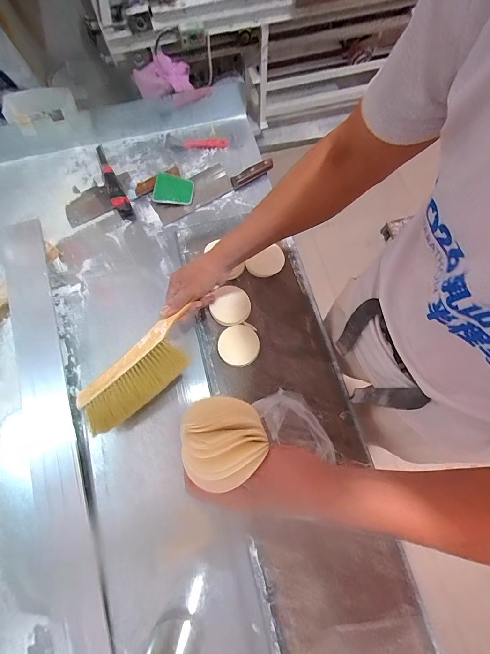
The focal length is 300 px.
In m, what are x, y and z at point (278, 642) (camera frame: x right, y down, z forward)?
(0.056, 0.526, 0.509)

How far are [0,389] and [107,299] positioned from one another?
0.290 meters

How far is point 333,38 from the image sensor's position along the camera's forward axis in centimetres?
201.6

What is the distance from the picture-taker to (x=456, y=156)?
245mm

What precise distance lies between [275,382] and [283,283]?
0.231 metres

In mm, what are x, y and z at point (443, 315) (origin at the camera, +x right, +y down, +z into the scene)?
(185, -10, 285)

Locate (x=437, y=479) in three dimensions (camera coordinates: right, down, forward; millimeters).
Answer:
(197, 155, 311)

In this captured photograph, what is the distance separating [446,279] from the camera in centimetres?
27.1

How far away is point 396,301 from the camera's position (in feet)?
1.256

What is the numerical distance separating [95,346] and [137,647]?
1.797 ft

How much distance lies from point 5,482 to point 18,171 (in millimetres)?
739

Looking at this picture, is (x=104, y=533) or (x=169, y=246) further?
(x=169, y=246)

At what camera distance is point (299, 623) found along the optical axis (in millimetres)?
514

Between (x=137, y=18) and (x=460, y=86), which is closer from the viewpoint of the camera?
(x=460, y=86)

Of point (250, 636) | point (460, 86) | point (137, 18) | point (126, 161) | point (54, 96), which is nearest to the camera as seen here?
point (460, 86)

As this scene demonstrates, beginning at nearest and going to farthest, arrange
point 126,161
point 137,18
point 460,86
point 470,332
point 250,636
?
1. point 460,86
2. point 470,332
3. point 250,636
4. point 126,161
5. point 137,18

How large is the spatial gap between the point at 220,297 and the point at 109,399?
0.299 metres

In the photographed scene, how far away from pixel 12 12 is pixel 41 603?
1.972m

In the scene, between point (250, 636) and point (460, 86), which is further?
point (250, 636)

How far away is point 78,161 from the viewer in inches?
32.05

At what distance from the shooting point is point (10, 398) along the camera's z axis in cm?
65.3

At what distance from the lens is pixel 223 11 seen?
4.394ft

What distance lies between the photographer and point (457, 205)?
0.818ft
